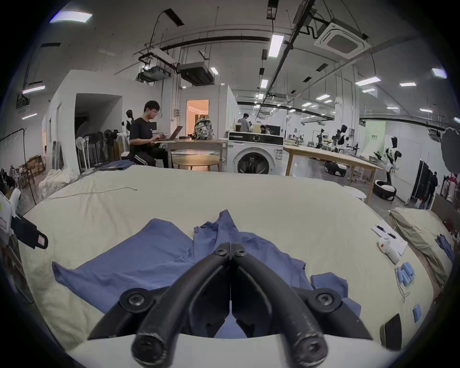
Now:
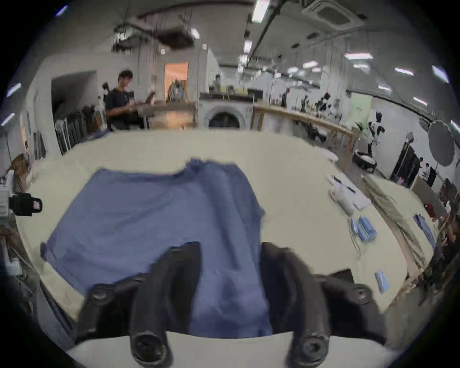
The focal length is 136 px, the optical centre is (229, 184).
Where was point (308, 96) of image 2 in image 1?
[324, 130]
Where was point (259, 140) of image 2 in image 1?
[300, 188]
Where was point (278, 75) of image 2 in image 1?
[292, 110]
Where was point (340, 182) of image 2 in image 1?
[383, 230]
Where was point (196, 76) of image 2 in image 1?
[217, 113]
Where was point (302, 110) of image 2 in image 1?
[319, 144]
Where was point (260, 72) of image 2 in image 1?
[275, 108]
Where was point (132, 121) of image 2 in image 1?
[157, 154]
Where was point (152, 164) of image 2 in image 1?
[193, 221]
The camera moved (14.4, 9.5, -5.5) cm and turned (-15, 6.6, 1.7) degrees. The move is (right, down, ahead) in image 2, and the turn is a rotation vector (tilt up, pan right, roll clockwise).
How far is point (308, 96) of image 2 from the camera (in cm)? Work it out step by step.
Same point in image 1: (324, 130)
Lens distortion: too large to triangulate
Depth by eye ≈ 502.1 cm
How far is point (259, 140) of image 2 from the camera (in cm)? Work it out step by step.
Same point in image 1: (300, 188)
Lens distortion: too large to triangulate
Depth by eye ≈ 81.9 cm
